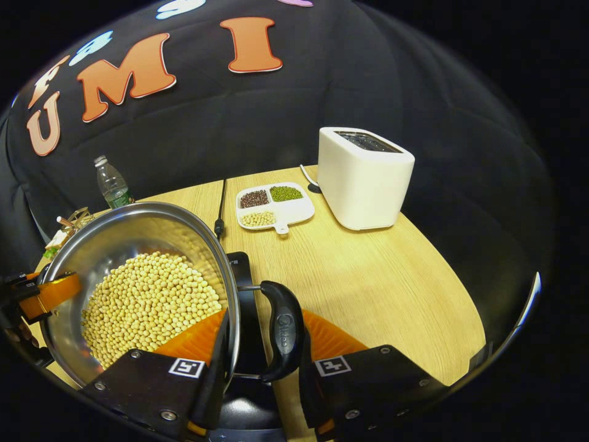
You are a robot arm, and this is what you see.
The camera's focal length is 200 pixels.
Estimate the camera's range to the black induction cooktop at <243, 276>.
About 21.2 cm
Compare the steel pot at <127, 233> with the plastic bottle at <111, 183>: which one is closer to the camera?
The steel pot
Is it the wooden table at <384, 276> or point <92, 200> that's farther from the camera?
Point <92, 200>
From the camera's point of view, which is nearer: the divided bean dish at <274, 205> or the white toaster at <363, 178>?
The white toaster
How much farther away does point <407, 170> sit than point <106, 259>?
About 8.8 cm
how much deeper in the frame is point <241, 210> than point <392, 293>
About 16.0 cm
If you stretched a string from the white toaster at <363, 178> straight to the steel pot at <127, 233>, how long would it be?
About 31.8 cm
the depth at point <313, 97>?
About 47.9 cm
